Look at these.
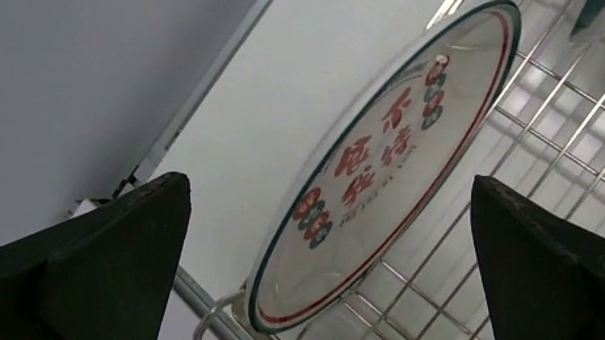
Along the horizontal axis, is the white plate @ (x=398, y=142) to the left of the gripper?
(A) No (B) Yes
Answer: A
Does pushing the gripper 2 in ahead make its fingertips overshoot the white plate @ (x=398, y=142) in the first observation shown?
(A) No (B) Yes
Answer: A
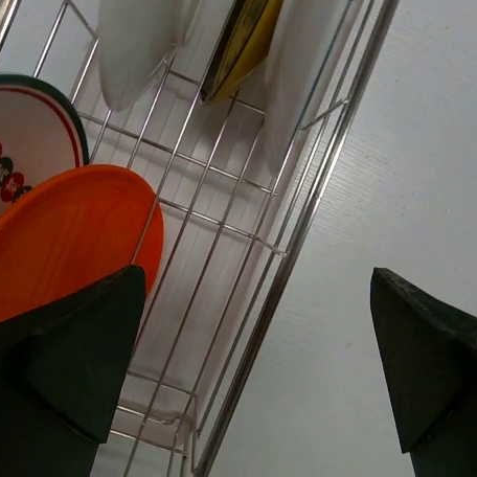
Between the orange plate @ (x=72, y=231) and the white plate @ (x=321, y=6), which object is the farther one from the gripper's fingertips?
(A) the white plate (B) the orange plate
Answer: B
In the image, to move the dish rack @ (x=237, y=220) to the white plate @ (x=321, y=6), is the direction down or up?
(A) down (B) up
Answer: B
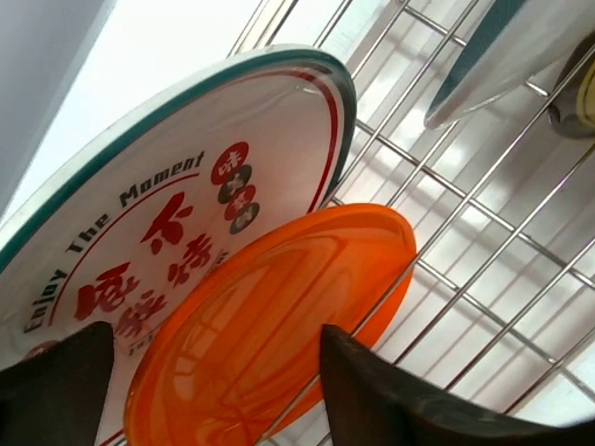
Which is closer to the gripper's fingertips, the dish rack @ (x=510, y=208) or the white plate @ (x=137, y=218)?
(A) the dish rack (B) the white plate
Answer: B
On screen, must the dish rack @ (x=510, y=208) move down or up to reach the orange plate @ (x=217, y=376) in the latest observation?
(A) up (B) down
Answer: B
